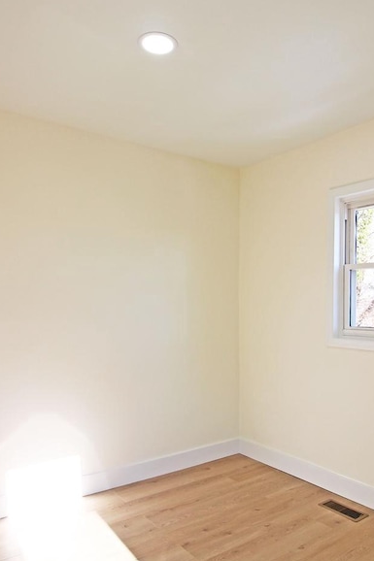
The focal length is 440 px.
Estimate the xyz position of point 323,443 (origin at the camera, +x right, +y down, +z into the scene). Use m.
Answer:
(1.01, 1.20, 3.04)

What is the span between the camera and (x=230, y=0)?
1841 mm

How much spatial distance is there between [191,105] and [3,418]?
224 centimetres

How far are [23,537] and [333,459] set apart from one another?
208cm

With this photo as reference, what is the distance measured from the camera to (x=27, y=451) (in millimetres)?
2822

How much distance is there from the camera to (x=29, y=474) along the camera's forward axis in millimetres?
2810

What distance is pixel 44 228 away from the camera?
3.00 m

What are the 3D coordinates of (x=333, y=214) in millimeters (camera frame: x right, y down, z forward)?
(1039, -455, 3090)

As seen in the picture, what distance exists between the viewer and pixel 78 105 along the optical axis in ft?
9.19

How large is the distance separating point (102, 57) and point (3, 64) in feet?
1.67

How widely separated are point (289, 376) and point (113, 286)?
153 cm

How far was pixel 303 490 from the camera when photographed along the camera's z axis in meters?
2.96

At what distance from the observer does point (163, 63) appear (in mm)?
2302

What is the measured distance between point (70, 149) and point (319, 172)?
173 centimetres

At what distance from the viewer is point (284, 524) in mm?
2477

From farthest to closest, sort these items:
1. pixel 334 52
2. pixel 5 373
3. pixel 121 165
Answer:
pixel 121 165
pixel 5 373
pixel 334 52

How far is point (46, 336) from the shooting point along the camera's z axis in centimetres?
296

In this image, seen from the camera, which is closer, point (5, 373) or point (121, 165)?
point (5, 373)

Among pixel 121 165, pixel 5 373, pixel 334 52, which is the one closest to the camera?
pixel 334 52

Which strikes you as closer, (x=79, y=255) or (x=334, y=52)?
(x=334, y=52)

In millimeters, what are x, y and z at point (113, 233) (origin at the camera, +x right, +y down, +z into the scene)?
(-519, -318, 3266)

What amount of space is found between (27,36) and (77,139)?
1.05 meters

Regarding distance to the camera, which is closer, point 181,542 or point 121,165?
point 181,542
